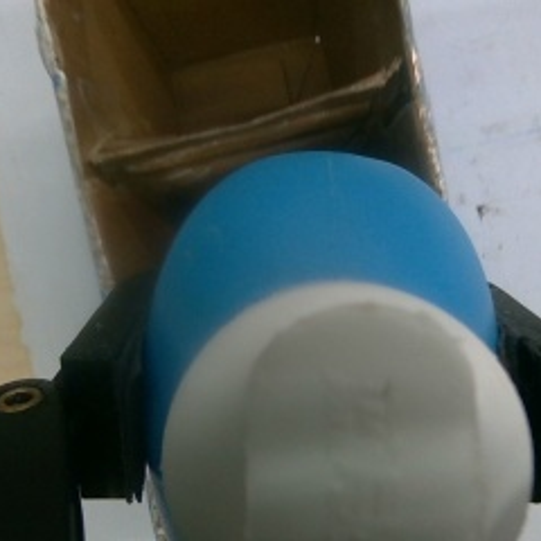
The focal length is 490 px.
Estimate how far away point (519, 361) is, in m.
0.081
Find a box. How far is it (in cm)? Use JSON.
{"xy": [204, 84], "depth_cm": 30.8}
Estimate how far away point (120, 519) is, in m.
0.329
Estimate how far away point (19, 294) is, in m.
0.337
